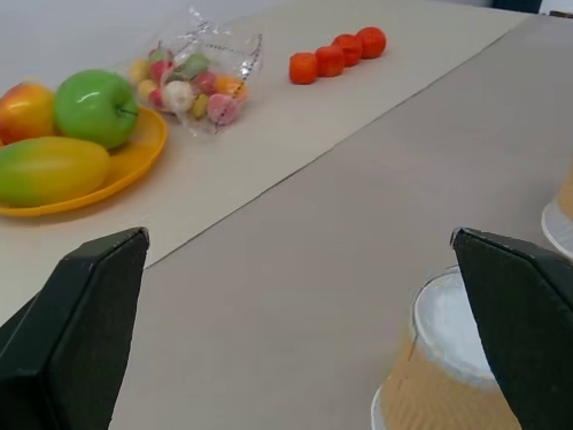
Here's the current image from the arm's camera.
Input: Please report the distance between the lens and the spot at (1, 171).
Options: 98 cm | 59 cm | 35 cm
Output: 35 cm
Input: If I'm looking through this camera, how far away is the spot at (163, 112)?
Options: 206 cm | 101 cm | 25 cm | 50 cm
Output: 50 cm
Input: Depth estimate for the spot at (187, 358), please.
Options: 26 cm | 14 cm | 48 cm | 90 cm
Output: 26 cm
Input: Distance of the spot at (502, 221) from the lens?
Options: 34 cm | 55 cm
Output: 34 cm
